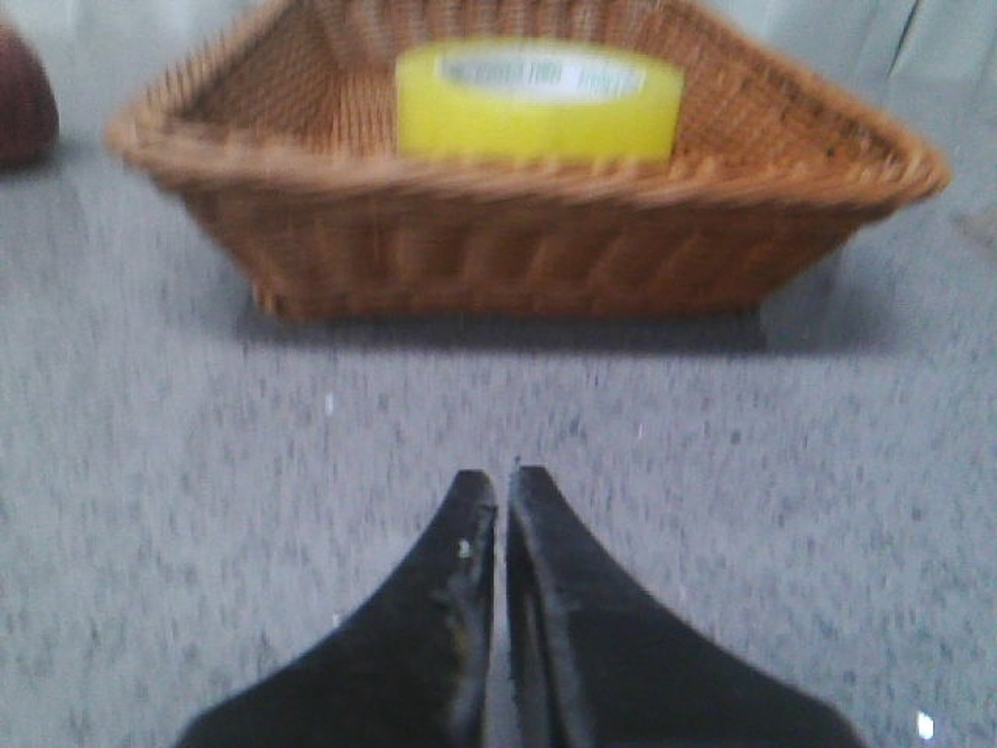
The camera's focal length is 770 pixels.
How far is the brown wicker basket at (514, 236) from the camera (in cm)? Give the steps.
Actual span ~ 22.6 cm
Edge pixels: (123, 160), (944, 160)
Span in pixels = 944 - 123 = 821 px
Depth = focal length * actual span / span in pixels = 770 * 22.6 / 821 = 21.2 cm
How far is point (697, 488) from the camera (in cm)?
19.7
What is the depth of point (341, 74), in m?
0.46
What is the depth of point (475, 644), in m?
0.07
